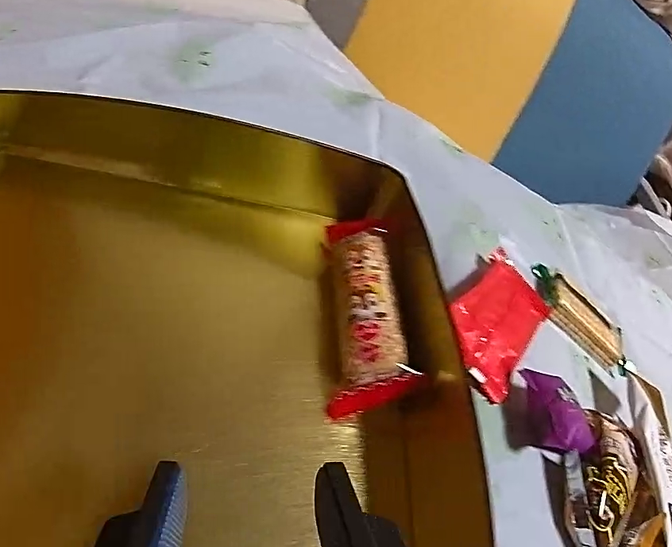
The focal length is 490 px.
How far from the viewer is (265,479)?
0.603 ft

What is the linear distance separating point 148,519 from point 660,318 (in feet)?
2.035

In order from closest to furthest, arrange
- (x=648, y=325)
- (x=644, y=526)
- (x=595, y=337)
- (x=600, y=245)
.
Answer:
(x=644, y=526) → (x=595, y=337) → (x=648, y=325) → (x=600, y=245)

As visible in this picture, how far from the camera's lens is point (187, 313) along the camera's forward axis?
223 millimetres

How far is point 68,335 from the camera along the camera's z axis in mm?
191

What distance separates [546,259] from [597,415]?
177 millimetres

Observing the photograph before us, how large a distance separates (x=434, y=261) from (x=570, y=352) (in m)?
0.189

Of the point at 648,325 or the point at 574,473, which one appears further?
the point at 648,325

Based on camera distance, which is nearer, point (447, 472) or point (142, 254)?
point (447, 472)

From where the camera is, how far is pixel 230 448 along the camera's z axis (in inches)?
7.36

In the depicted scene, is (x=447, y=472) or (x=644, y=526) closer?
(x=447, y=472)

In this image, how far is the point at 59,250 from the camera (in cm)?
21.8

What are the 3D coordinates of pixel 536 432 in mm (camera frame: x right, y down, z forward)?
(123, 89, 264)

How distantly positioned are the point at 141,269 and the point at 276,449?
111 mm

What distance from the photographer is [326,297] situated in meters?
0.264

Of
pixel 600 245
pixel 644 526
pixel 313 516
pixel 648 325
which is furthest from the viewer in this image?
pixel 600 245

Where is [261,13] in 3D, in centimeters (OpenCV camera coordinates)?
(-8.2, -34.7, 57.9)

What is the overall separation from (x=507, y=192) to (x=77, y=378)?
436mm

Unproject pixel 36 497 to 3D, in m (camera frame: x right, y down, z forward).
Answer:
(-0.109, 0.081, 0.141)

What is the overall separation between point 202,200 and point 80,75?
0.581 feet

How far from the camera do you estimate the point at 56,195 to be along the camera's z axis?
24.1cm

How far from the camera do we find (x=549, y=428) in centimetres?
24.9

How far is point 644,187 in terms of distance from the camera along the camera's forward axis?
1.021 metres
